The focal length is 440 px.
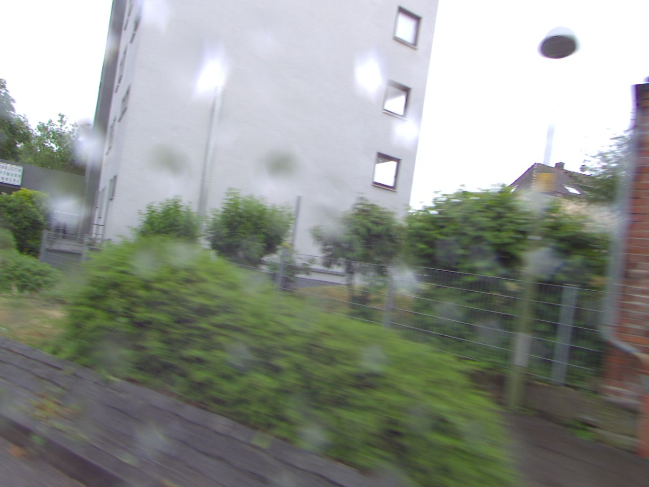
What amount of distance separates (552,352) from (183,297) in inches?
170

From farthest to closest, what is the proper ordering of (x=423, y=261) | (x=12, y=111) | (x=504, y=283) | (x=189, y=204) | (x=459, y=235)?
(x=12, y=111), (x=189, y=204), (x=423, y=261), (x=459, y=235), (x=504, y=283)

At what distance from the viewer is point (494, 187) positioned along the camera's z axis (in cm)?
681

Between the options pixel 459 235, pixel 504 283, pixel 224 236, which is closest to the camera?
pixel 504 283

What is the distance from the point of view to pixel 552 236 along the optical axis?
5.97 metres

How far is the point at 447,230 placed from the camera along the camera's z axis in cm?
664

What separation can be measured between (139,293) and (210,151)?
35.5 feet

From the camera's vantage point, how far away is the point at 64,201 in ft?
91.3

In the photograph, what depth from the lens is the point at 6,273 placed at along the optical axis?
683 cm

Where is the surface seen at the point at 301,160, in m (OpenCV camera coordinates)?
(-0.83, -2.79, 15.51)

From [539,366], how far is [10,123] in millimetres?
44354

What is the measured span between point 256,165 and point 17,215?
855 centimetres

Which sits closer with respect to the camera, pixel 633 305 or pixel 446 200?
pixel 633 305

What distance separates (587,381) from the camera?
192 inches

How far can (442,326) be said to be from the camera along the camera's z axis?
6200mm

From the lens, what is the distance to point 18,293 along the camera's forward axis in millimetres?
6357

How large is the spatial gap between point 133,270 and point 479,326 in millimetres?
4475

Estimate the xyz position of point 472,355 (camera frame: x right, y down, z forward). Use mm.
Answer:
(1840, 1351, 5632)

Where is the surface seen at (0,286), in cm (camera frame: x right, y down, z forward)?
(-513, 65, 666)

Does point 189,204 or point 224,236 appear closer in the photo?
point 224,236

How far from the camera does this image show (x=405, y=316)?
7908 mm

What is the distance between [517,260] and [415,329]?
180 cm

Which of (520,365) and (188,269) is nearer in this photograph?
(188,269)
